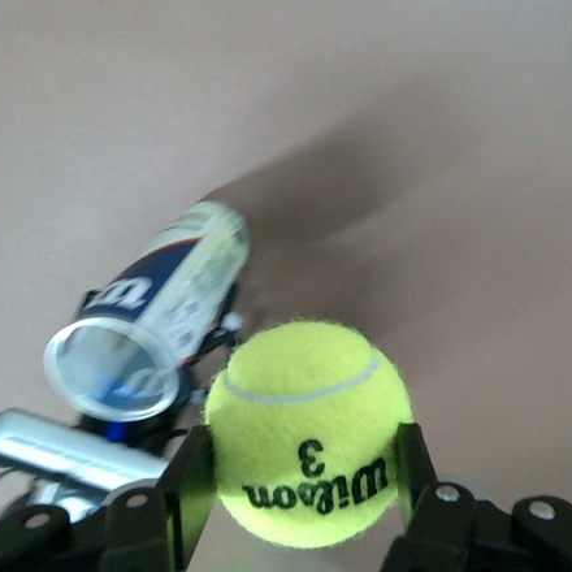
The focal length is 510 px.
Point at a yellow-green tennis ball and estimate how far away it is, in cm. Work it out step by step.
Pixel: (307, 432)
Endpoints: (291, 323), (332, 545)
Size in the image = sqrt((332 - 291)^2 + (545 - 323)^2) = 226 px
Real size ≈ 6.6 cm
Distance = focal length * real size / size in the image = 510 * 6.6 / 226 = 14.9 cm
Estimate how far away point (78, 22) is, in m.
0.406
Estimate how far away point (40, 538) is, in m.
0.098
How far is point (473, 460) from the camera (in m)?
0.573
